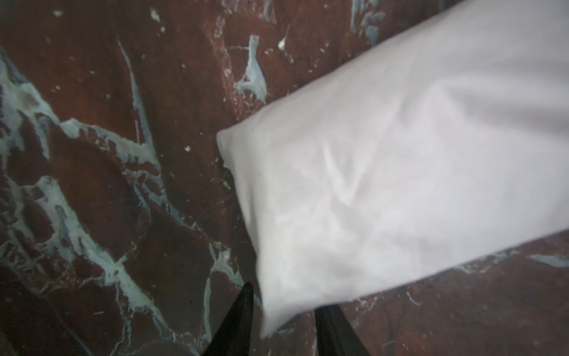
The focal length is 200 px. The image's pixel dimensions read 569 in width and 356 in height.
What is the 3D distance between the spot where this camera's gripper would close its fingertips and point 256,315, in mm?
36

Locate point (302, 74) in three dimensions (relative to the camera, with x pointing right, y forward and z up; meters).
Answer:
(0.008, 0.087, 0.042)

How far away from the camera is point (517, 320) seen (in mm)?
96

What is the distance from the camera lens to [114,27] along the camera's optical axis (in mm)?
94

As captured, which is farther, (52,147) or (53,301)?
(53,301)

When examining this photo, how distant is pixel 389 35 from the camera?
0.08 meters

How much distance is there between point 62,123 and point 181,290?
109mm

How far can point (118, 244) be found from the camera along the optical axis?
11.9cm

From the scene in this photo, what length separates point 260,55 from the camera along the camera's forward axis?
88mm

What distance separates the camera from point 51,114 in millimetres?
107

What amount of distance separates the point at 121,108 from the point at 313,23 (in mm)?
101

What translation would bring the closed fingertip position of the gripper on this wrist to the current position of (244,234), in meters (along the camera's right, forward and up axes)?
(-0.021, 0.011, 0.022)

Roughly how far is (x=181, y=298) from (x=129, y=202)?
0.201 feet

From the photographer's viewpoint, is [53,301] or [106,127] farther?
[53,301]

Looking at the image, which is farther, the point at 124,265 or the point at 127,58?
the point at 124,265

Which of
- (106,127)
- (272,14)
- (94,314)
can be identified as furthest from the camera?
(94,314)

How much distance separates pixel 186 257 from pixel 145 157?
0.06 meters

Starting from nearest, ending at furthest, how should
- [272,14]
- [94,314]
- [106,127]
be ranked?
[272,14] → [106,127] → [94,314]

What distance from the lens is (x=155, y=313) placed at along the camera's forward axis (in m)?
0.12

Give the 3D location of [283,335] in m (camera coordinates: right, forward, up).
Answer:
(-0.001, 0.116, -0.086)

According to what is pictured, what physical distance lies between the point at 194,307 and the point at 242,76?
0.411ft

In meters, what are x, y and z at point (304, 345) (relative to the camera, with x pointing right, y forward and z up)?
(0.012, 0.115, -0.091)

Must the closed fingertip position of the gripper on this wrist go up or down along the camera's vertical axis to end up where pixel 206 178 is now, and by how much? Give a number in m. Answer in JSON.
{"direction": "up", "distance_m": 0.050}

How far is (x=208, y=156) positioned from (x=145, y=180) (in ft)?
0.13

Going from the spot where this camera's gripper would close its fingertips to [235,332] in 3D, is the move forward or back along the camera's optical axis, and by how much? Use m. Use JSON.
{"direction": "back", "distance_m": 0.030}

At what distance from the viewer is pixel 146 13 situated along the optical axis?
0.297 feet

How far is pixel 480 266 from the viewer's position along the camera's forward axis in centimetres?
9.4
